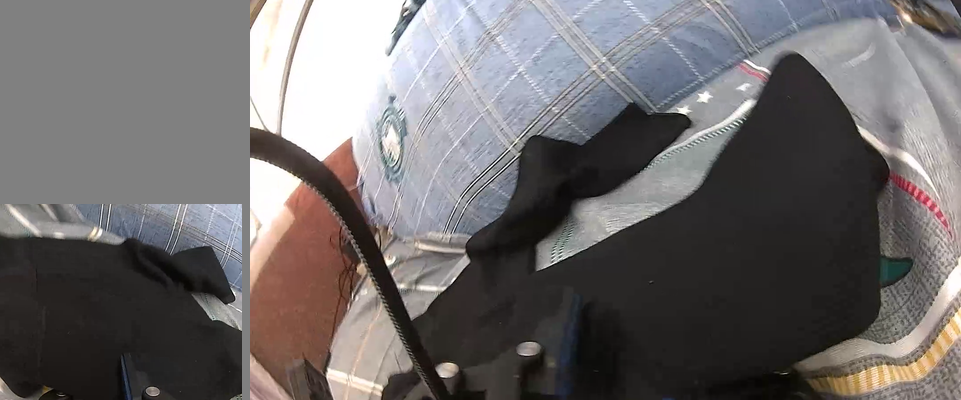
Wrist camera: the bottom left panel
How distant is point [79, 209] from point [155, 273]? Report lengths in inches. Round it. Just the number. 8
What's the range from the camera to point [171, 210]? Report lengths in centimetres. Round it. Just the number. 33
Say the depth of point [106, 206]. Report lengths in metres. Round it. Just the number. 0.31
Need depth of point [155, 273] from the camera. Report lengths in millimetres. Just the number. 245
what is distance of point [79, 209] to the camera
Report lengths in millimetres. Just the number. 306
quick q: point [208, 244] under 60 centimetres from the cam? yes
